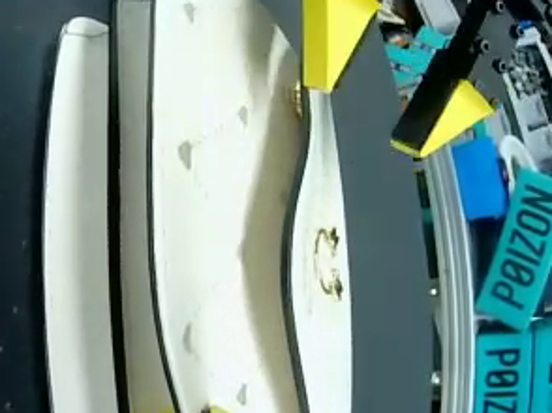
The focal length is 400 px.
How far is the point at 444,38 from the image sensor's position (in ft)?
7.58

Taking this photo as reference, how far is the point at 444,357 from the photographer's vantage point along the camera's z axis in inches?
33.49

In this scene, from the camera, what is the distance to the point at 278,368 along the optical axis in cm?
12.8

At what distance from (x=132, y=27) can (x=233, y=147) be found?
0.10 meters

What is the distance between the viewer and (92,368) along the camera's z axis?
121 mm

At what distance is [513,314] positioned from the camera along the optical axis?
2.570 ft

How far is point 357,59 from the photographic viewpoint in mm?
446

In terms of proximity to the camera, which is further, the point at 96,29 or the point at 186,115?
the point at 96,29

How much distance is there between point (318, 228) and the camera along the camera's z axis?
0.14 meters

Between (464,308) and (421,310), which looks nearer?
(421,310)

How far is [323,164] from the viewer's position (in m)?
0.15

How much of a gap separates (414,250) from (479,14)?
13.91 inches

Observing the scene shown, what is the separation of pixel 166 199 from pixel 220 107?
0.126 ft

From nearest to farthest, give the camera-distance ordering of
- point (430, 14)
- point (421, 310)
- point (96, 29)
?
point (96, 29) → point (421, 310) → point (430, 14)

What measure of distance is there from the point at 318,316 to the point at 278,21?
10.14 inches

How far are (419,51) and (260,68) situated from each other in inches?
96.86

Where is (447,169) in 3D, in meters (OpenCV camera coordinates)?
(0.425, -0.099, 0.915)

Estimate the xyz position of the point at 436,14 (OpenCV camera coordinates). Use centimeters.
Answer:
(135.2, -155.8, 276.6)

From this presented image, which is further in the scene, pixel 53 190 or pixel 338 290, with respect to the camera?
pixel 338 290

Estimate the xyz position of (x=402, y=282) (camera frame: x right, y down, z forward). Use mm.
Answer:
(137, 76, 403)

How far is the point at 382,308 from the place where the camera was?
34.3cm

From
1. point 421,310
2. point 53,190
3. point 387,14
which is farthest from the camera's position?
point 387,14

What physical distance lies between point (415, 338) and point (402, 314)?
0.05 meters
